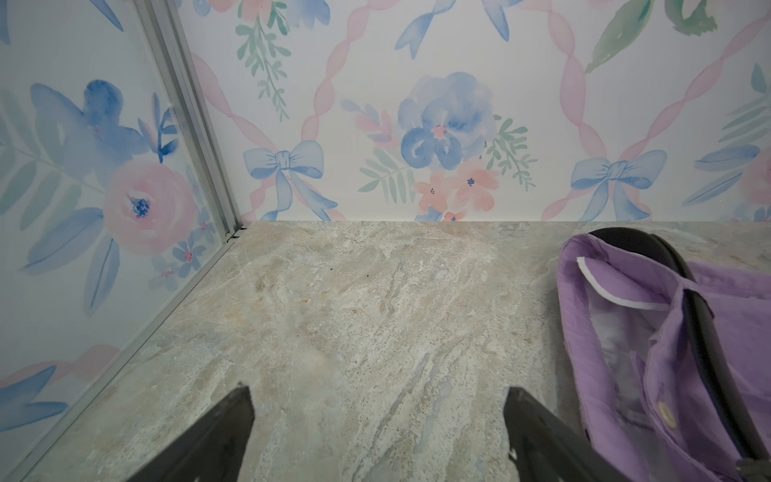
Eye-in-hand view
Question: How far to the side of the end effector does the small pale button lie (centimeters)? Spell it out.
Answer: Nineteen centimetres to the right.

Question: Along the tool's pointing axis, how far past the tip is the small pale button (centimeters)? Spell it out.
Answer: Five centimetres.

